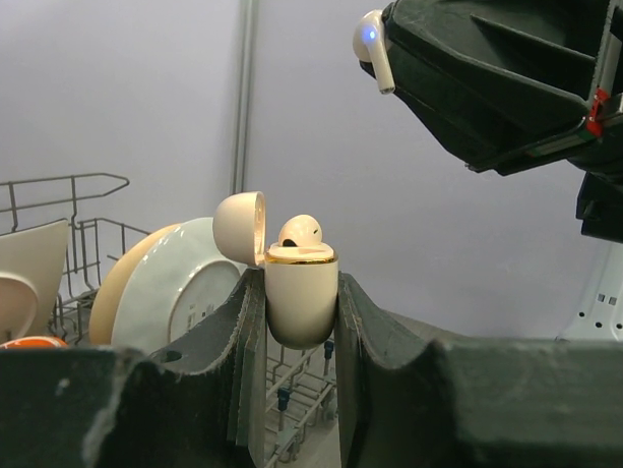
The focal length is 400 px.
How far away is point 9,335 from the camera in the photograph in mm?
416

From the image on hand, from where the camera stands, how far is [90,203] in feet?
2.353

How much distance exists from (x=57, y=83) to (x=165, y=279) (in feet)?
1.462

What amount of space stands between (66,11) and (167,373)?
76.5 centimetres

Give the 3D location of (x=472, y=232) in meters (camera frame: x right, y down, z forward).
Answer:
(0.310, -0.003, 0.767)

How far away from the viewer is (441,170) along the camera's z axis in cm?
77.5

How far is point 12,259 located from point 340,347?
38.8cm

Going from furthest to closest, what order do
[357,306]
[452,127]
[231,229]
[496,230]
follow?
1. [496,230]
2. [452,127]
3. [231,229]
4. [357,306]

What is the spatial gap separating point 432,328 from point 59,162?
2.422 ft

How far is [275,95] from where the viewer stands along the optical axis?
92.7cm

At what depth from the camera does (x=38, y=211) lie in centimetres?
64.1

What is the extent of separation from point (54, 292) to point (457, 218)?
669 millimetres

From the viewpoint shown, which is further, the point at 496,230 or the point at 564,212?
the point at 496,230

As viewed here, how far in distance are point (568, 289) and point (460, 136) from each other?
0.671 m

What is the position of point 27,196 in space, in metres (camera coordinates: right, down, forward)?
(-0.449, -0.059, 0.625)

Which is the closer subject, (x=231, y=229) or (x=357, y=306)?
(x=357, y=306)

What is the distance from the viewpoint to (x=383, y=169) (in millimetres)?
831

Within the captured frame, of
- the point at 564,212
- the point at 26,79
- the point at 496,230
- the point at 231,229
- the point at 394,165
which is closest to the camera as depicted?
the point at 231,229

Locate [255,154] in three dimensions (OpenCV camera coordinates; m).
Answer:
(-0.138, -0.197, 0.985)

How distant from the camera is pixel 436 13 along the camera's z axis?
0.143 m

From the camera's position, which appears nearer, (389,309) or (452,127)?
(452,127)

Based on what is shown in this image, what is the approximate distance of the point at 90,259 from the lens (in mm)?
706

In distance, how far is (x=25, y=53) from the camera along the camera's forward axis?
1.896ft
